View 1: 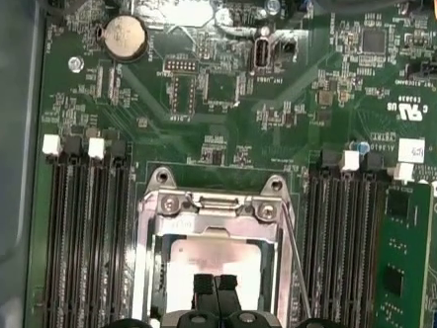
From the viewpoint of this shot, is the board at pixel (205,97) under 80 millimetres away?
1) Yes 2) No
2
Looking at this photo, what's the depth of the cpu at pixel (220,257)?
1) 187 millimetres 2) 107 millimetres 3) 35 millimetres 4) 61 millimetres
1
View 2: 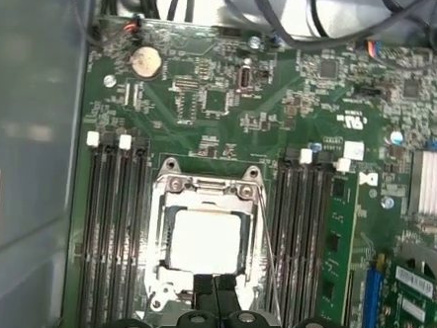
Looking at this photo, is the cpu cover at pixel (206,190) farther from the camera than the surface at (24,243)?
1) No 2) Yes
2
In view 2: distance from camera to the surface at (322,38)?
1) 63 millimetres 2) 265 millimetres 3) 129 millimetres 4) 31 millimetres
2
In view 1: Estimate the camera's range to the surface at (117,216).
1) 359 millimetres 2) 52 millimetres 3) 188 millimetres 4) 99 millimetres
3
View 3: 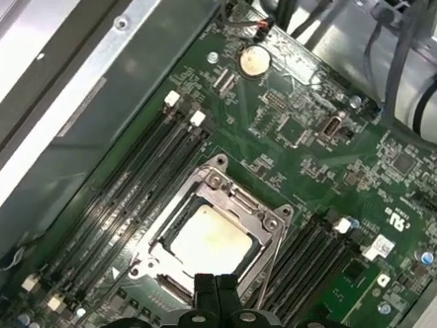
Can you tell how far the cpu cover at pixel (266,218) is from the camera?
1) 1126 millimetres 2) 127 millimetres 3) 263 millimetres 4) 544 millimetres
3
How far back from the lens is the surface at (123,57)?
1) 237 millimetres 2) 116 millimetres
2
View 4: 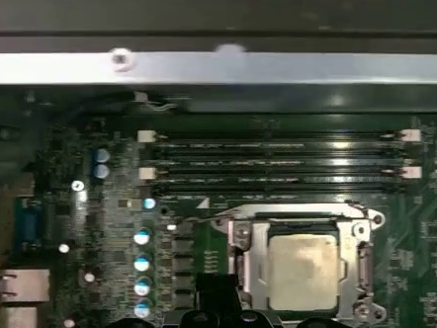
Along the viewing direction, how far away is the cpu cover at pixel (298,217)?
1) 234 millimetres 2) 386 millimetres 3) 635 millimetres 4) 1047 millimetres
1
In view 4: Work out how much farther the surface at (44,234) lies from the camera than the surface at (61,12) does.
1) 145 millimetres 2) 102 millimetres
1
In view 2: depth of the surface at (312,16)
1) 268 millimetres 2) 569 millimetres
1
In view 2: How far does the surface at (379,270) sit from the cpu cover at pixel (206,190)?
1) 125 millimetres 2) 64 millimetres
1
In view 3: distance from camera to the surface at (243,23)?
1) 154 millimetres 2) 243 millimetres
2
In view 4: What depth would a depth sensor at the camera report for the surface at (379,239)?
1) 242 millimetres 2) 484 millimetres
1
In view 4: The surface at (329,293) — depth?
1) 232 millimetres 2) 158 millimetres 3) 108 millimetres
1
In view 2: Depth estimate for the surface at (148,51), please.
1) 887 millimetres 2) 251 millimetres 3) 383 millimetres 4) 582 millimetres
2
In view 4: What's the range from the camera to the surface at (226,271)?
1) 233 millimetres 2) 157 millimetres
1
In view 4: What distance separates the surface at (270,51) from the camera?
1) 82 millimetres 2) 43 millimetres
1
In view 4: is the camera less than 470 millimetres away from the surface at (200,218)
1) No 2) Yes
2
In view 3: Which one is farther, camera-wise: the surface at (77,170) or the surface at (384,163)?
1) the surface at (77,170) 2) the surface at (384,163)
2
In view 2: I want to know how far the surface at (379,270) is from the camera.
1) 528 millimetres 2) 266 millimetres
2
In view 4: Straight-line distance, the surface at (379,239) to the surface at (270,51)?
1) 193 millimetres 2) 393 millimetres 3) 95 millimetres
1
